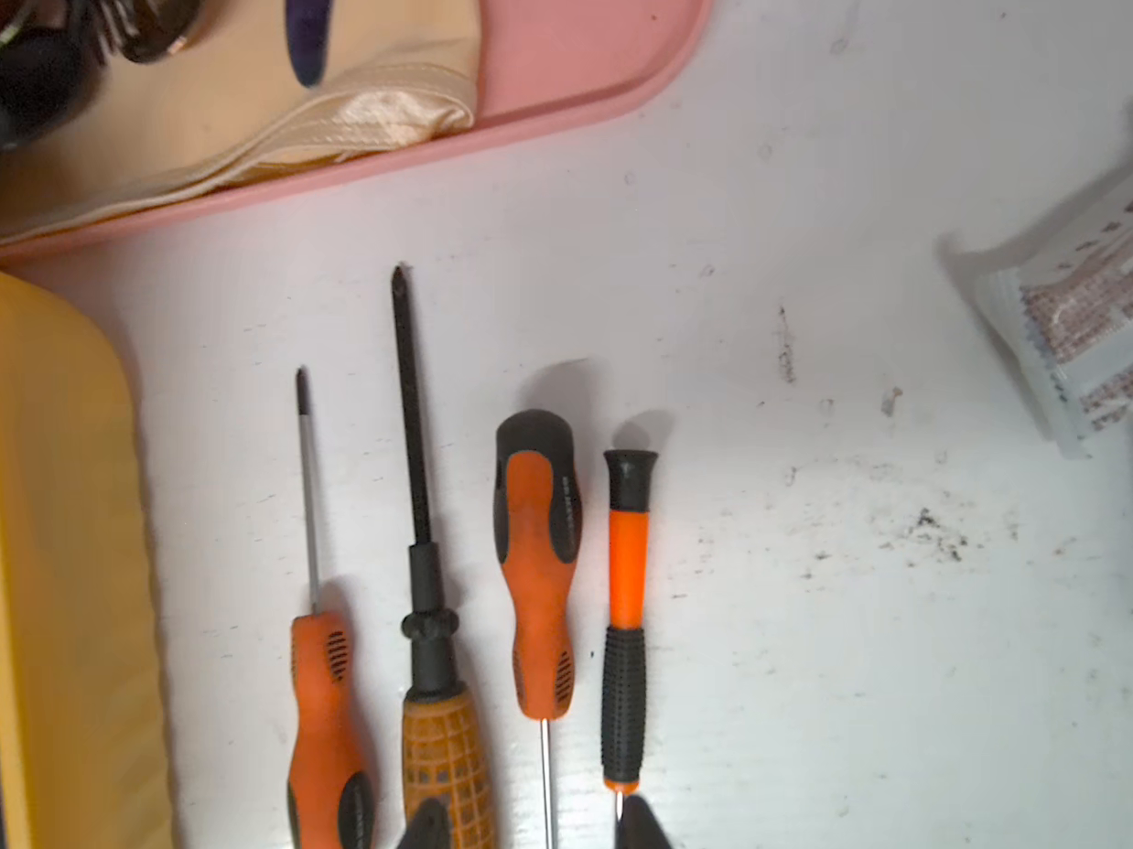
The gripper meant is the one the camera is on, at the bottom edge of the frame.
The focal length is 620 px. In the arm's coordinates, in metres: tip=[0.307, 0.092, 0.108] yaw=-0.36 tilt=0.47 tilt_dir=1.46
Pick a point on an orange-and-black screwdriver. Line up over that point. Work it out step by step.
Orange-and-black screwdriver: at (536, 511)
Where the gripper would land: (561, 664)
Error right in the picture ≈ -0.006 m
Error up in the picture ≈ 0.042 m
Picture right, in the arm's axes = (cos(yaw), sin(yaw)) = (cos(-0.36), sin(-0.36)) = (0.936, -0.352)
Picture up, in the arm's axes = (-sin(yaw), cos(yaw)) = (0.352, 0.936)
Move = error right · picture right + error up · picture up = -0.006 · (0.936, -0.352) + 0.042 · (0.352, 0.936) = (0.009, 0.041) m
Goal = tip + move = (0.307, 0.092) + (0.009, 0.041) = (0.316, 0.133) m
Length of the move = √(0.009² + 0.041²) = 0.042 m
Lined up to begin with (within 0.02 m)? 0.042 ≥ 0.02, so no
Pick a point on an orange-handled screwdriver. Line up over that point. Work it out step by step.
Orange-handled screwdriver: at (628, 462)
Where the gripper would land: (561, 664)
Error right in the picture ≈ 0.019 m
Error up in the picture ≈ 0.055 m
Picture right, in the arm's axes = (cos(yaw), sin(yaw)) = (cos(-0.36), sin(-0.36)) = (0.936, -0.352)
Picture up, in the arm's axes = (-sin(yaw), cos(yaw)) = (0.352, 0.936)
Move = error right · picture right + error up · picture up = 0.019 · (0.936, -0.352) + 0.055 · (0.352, 0.936) = (0.037, 0.045) m
Goal = tip + move = (0.307, 0.092) + (0.037, 0.045) = (0.344, 0.137) m
Length of the move = √(0.037² + 0.045²) = 0.058 m
Lined up to begin with (within 0.02 m)? 0.058 ≥ 0.02, so no
